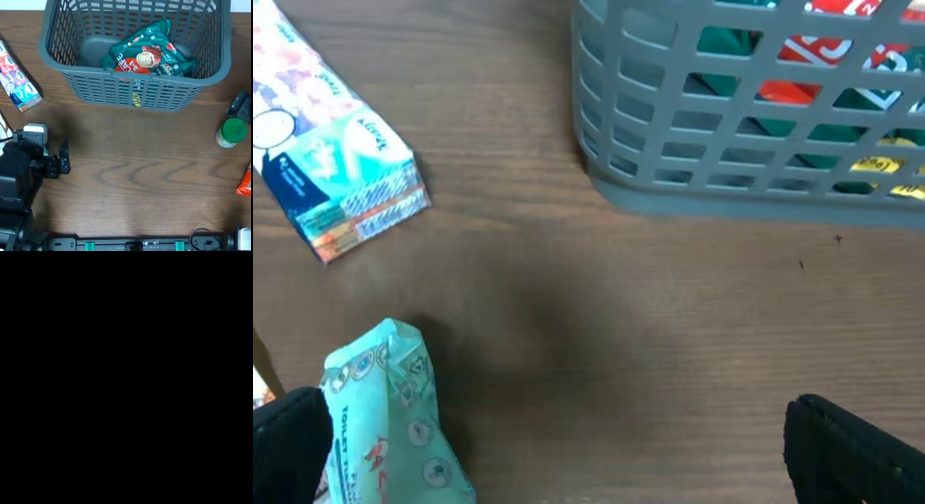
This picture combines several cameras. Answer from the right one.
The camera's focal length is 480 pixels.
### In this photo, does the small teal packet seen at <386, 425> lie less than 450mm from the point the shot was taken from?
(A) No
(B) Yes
B

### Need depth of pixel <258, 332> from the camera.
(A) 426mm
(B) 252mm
B

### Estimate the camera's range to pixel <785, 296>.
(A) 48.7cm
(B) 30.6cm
B

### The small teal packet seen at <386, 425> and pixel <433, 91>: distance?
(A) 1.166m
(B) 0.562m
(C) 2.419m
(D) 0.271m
D

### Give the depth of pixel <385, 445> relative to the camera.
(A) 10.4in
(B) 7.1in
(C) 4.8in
B

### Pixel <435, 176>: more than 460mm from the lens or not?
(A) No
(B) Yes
A

